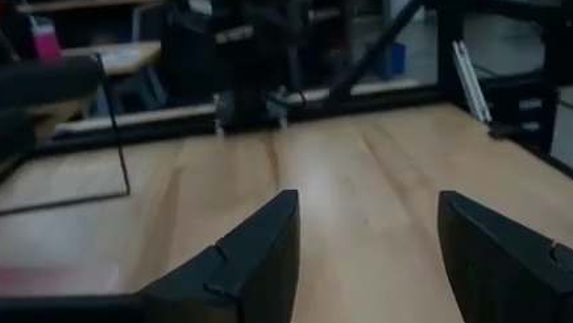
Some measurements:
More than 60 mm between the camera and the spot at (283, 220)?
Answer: yep
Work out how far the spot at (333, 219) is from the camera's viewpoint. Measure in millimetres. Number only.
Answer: 459
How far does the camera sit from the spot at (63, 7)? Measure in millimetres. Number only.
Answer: 3653
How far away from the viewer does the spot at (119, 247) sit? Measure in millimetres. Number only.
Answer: 468
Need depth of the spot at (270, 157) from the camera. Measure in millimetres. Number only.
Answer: 635
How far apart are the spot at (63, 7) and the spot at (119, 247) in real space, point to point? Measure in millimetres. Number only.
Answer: 3841
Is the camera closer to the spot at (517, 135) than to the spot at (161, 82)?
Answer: yep
